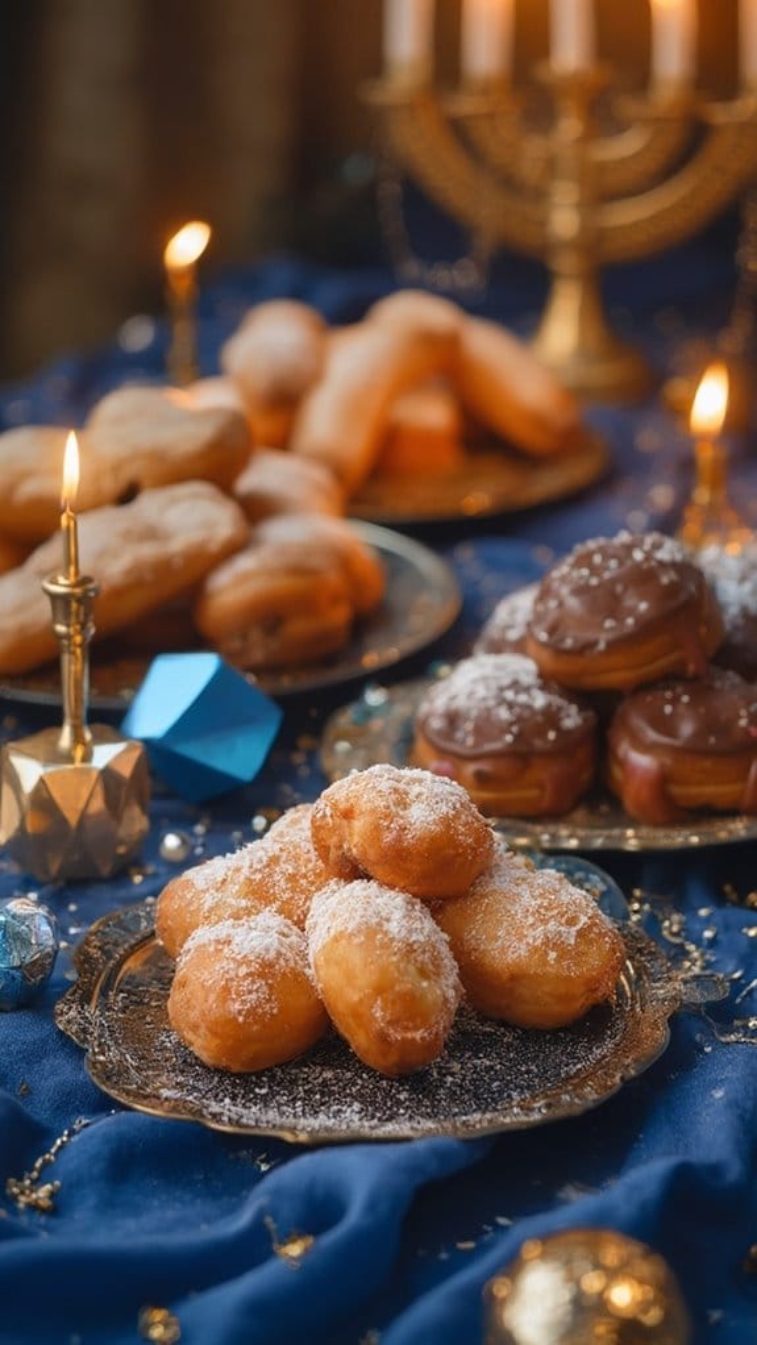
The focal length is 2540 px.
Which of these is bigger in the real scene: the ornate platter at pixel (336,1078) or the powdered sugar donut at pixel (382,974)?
the ornate platter
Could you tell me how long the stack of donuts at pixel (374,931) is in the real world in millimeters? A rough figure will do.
approx. 160 mm
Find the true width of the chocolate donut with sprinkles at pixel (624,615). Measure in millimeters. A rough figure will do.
approx. 83 mm
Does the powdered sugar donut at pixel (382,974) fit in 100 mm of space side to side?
yes
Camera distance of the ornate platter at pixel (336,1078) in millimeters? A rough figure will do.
approx. 925 mm
